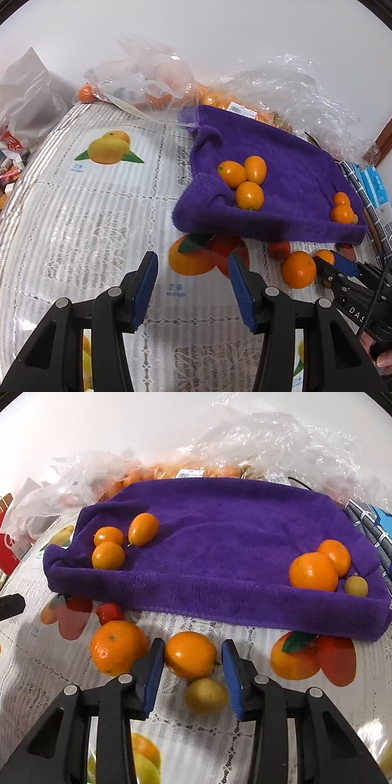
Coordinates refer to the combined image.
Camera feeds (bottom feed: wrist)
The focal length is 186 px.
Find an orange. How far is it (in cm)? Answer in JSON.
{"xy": [190, 654], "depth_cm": 10.5}
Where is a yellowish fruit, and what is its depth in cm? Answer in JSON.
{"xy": [206, 696], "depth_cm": 9.5}
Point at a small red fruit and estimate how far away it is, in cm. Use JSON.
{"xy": [110, 612], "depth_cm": 13.3}
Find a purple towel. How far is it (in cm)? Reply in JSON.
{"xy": [220, 536], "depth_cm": 19.6}
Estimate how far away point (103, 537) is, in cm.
18.0
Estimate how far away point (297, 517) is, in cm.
21.3
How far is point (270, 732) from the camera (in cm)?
4.7
